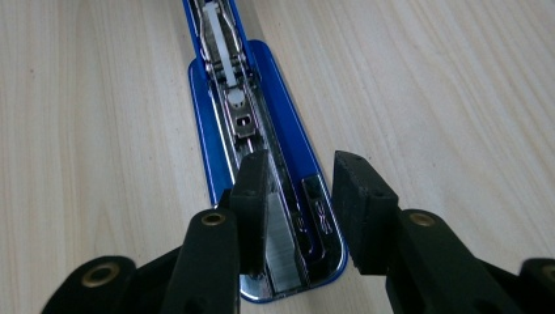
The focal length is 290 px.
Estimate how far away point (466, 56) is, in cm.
16.0
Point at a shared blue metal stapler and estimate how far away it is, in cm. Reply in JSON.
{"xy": [248, 118], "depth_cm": 13.1}
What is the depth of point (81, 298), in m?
0.050
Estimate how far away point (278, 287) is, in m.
0.128
